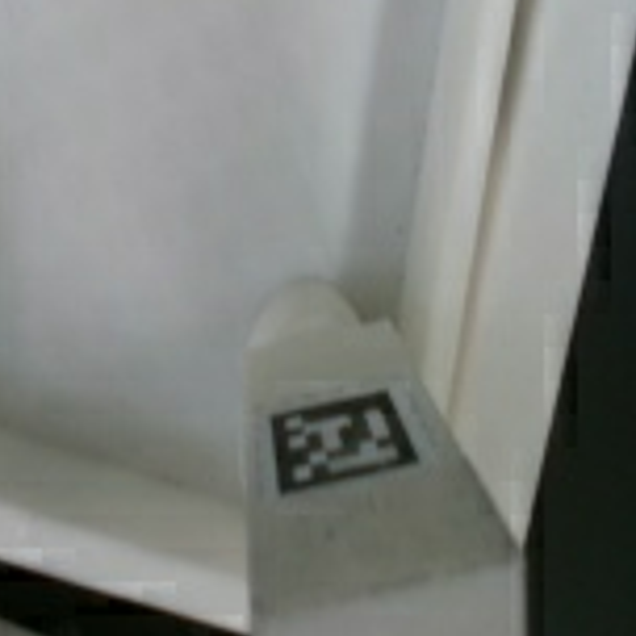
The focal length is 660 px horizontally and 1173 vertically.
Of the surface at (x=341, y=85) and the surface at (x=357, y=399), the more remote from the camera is the surface at (x=341, y=85).
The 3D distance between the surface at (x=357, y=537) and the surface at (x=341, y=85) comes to 0.084 m.
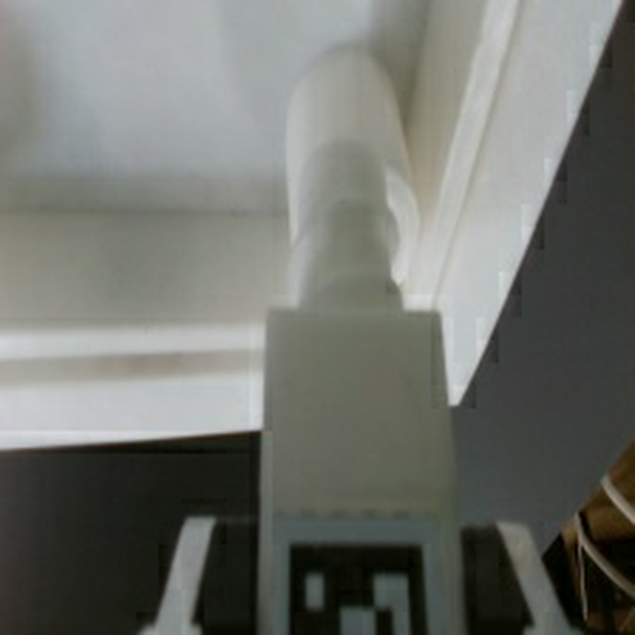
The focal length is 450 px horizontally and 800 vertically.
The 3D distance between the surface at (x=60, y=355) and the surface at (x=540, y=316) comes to 0.174 m.
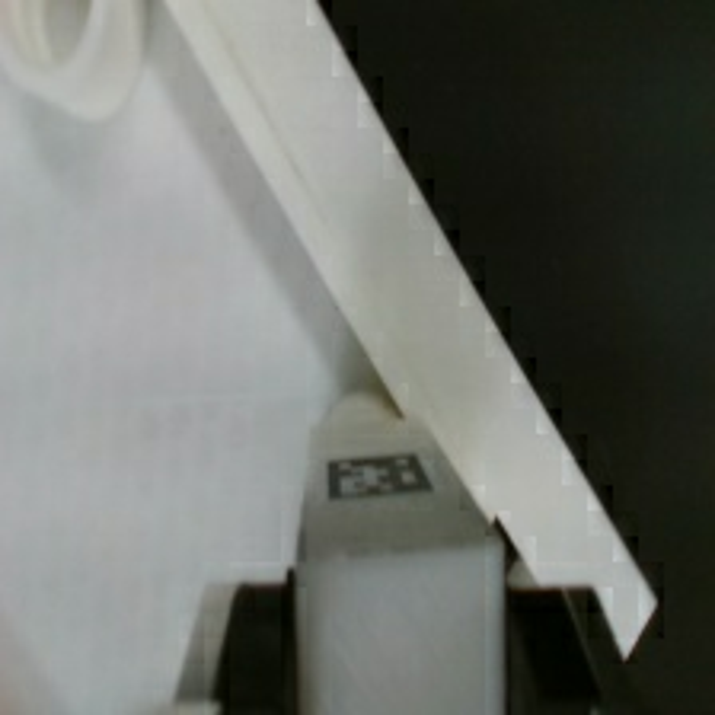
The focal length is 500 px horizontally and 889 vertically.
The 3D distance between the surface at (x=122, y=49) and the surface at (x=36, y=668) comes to 0.122 m.
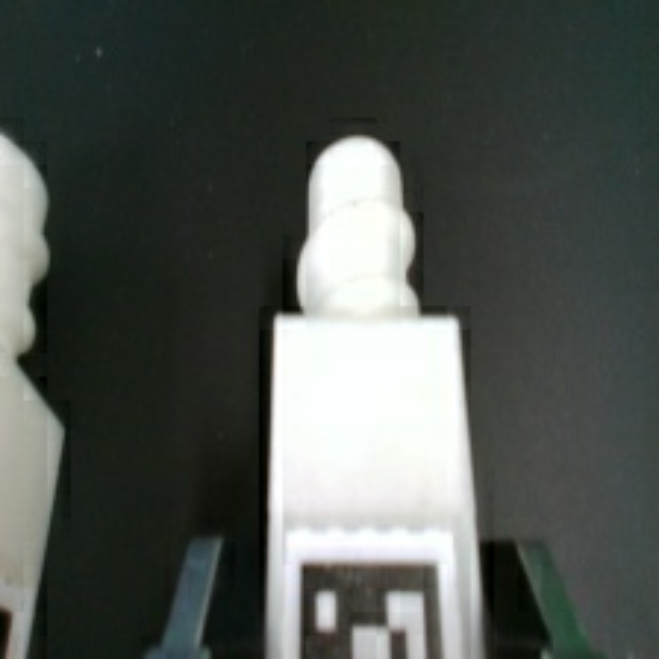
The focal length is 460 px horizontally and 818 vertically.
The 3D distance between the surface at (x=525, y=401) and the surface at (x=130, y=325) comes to 0.090 m.
